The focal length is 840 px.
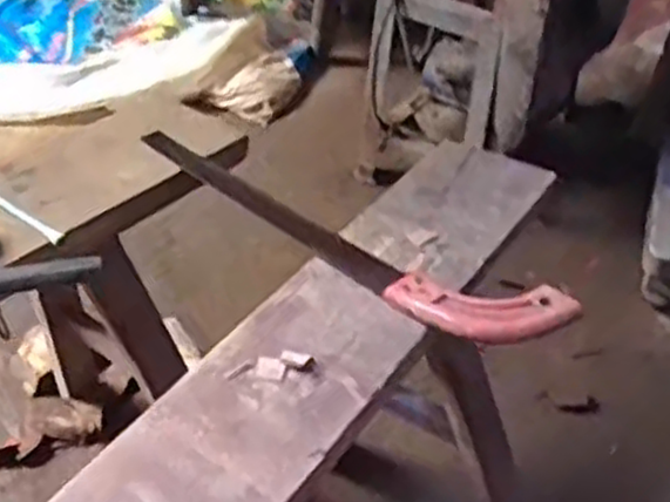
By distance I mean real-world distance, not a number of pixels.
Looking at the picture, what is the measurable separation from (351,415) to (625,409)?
717 millimetres

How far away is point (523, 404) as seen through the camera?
1.202 metres

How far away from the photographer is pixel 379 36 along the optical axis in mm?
1435

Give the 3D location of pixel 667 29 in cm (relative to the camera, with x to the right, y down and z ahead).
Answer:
(68.9, -45.9, 172.8)

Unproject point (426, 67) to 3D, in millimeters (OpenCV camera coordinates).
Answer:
(174, -349, 1596)

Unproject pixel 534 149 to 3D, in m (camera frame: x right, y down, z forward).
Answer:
(0.419, -0.213, 1.755)

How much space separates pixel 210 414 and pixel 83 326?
449 mm

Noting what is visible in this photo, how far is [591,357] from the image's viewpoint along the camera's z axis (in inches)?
51.46

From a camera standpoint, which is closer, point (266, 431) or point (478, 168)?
point (266, 431)

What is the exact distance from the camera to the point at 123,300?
0.888m

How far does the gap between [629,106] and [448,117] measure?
1.196 feet

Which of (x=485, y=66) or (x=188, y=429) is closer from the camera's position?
(x=188, y=429)

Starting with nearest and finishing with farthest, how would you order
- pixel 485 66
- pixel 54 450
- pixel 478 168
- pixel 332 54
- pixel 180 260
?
pixel 478 168
pixel 54 450
pixel 485 66
pixel 180 260
pixel 332 54

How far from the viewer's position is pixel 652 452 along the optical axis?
3.807 feet

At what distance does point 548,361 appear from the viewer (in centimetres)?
130.4

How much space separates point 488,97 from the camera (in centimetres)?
138.2

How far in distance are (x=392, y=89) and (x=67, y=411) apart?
2.854ft

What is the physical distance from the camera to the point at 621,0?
1.512 meters

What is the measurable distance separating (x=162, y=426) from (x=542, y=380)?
0.777 m

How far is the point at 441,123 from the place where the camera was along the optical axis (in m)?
1.635

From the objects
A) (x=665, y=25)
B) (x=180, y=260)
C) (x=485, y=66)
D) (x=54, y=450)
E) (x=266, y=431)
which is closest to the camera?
(x=266, y=431)

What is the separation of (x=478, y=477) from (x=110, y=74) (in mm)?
1321

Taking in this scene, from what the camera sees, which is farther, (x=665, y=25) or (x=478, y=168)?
(x=665, y=25)
